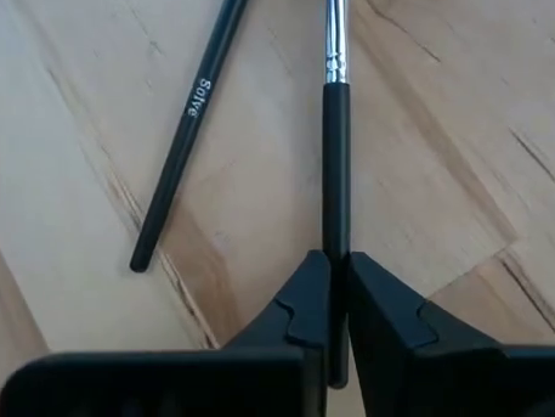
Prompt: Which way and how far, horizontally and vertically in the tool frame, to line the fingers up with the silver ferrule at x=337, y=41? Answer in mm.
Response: Left by 3 mm; up by 58 mm

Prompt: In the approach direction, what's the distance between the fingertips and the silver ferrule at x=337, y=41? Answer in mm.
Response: 8 mm

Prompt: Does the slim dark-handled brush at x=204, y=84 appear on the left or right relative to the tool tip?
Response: Left

